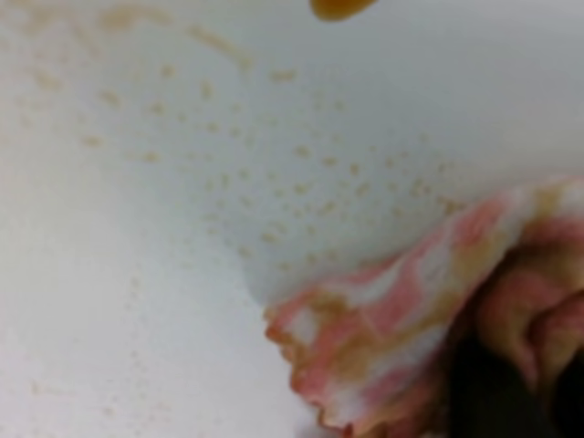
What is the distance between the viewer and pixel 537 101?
4.58 inches

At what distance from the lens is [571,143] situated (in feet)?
0.39
